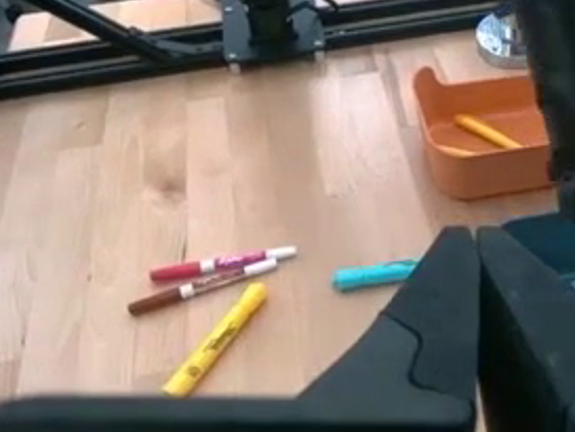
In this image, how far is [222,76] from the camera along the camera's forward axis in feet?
2.799

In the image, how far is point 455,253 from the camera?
9.1 cm

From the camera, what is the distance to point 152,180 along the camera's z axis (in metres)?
0.749

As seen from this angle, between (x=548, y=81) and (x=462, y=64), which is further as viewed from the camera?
(x=462, y=64)

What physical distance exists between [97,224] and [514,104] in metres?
0.459

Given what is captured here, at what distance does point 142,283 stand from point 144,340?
60 mm

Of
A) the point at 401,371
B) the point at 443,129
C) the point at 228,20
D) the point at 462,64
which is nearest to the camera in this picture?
the point at 401,371

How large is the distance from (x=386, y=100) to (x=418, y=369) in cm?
74.7

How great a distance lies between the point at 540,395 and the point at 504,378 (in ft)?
0.044

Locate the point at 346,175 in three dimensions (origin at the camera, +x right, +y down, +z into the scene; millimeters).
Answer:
(64, -43, 715)

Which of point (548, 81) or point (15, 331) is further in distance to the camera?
point (15, 331)

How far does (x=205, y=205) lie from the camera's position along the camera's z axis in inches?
28.18

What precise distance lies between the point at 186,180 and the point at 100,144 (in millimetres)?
124

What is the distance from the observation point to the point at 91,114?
83.4 cm

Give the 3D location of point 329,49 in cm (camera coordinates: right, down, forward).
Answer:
(5.5, -21.5, 86.3)

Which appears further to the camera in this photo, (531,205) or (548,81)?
(531,205)

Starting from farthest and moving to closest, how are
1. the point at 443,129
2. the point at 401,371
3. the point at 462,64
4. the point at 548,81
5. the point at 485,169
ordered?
the point at 462,64 > the point at 443,129 > the point at 485,169 > the point at 548,81 > the point at 401,371

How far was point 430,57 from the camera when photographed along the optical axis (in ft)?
2.720

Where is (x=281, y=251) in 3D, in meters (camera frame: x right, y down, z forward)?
(-0.003, 0.032, 0.654)

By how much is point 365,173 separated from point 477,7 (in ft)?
1.063

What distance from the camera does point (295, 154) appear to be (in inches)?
29.41

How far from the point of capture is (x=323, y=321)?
1.986ft

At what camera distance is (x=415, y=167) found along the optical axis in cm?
71.1
